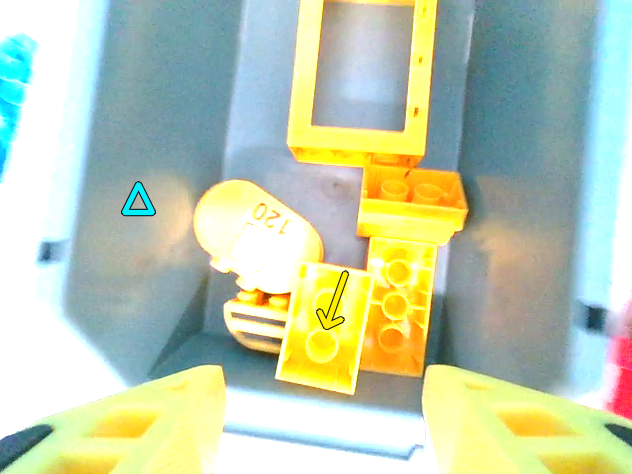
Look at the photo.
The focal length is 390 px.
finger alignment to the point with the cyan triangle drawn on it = 64 mm to the left, then 26 mm up.
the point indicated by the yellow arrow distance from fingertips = 64 mm.
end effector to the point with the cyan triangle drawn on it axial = 59 mm.
